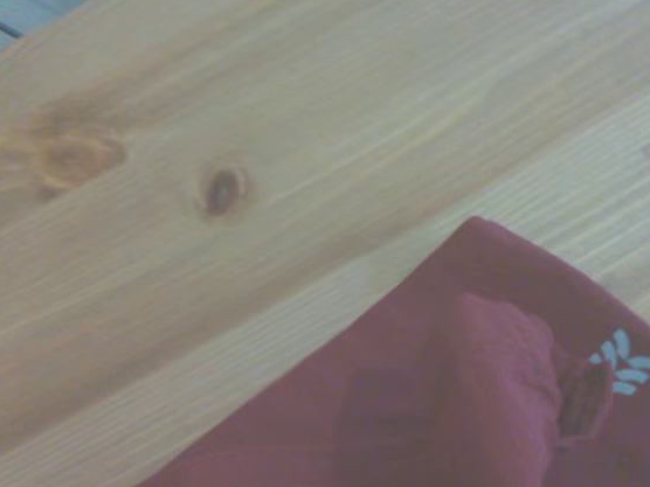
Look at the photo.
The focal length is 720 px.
[request] what depth is the surface at <389, 303> at
[A] 14.3in
[B] 8.2in
[C] 43.0in
[D] 24.8in
[reply] [B]
[request] please estimate depth for the surface at <406, 165>
[A] 9.0in
[B] 6.3in
[reply] [A]
[request] The surface at <59, 357> — depth?
[A] 8.7in
[B] 39.4in
[C] 18.6in
[reply] [A]
